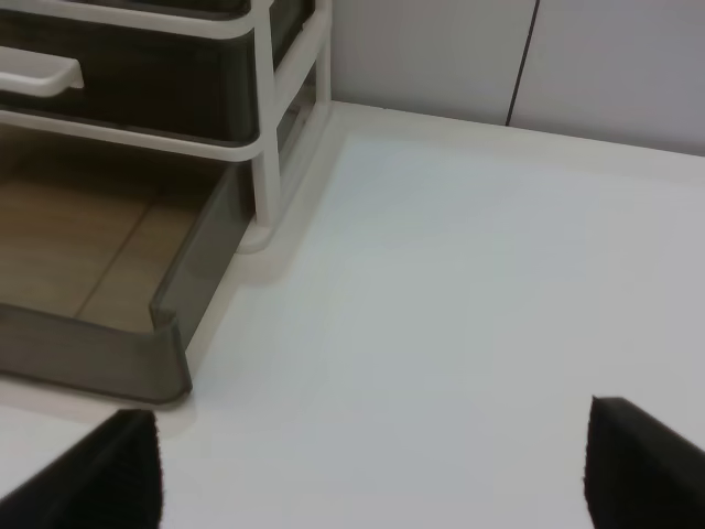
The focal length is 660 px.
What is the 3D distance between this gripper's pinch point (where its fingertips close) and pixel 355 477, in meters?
0.295

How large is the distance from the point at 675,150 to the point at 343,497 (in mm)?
496

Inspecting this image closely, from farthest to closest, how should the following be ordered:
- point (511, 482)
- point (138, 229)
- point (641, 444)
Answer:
1. point (138, 229)
2. point (511, 482)
3. point (641, 444)

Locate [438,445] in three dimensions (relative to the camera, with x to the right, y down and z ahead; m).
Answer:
(0.055, 0.110, 0.415)

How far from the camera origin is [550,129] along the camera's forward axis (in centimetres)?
67.7

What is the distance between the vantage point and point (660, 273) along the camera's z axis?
52.9 centimetres

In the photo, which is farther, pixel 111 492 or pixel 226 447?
pixel 226 447

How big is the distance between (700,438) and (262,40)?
374 millimetres

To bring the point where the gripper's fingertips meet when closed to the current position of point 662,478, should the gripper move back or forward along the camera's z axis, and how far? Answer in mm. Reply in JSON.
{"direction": "back", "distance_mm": 27}

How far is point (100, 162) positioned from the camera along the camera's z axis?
1.985ft

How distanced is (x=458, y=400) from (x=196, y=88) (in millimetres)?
262

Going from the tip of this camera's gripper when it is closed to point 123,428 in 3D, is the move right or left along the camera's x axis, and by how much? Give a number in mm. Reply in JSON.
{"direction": "left", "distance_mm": 41}

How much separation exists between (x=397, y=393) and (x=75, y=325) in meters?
0.203

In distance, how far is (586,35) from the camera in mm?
606

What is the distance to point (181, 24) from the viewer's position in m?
0.383

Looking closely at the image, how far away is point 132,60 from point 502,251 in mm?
311

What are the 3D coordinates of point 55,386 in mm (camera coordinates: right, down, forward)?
(-193, 77, 439)

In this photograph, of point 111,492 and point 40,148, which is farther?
point 40,148

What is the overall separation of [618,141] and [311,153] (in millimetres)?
310

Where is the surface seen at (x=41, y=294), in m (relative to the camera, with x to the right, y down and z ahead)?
(-0.230, 0.019, 0.500)

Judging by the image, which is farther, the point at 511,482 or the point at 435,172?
the point at 435,172

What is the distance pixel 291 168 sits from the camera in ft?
1.911

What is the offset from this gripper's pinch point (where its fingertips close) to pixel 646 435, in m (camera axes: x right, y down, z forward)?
(0.040, -0.006, -0.019)

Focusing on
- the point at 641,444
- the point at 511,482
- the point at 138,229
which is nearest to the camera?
the point at 641,444

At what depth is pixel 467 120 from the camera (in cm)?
68.7

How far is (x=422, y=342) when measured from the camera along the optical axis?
0.473m

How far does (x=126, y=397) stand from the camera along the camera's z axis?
42.3cm
